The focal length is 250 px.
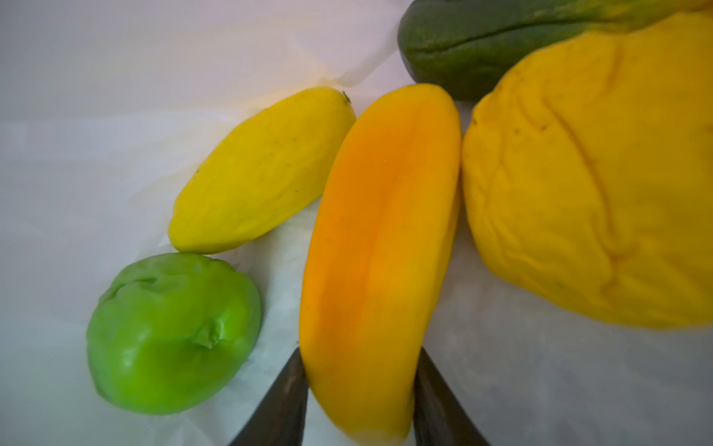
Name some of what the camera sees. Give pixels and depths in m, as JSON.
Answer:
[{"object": "dark green fruit", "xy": [501, 42], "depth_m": 0.091}, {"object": "green apple", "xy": [173, 332], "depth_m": 0.109}]

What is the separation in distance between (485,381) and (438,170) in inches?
3.17

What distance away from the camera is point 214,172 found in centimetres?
12.5

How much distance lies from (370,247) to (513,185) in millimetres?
40

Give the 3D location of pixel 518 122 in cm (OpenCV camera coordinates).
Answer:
(3.9, -2.2, 6.1)

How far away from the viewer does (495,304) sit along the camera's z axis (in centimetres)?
10.3

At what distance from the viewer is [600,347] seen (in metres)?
0.09

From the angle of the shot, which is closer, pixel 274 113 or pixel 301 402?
pixel 301 402

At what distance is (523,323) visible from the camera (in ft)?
0.32

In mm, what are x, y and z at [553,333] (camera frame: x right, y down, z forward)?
(72, 40, 93)

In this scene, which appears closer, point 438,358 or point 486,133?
point 486,133

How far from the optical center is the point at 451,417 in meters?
0.06

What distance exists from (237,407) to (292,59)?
8.92 inches

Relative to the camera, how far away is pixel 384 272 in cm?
7.3

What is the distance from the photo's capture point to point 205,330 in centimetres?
11.8

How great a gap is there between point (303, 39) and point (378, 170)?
0.17 metres

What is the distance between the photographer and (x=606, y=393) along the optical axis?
3.26 inches
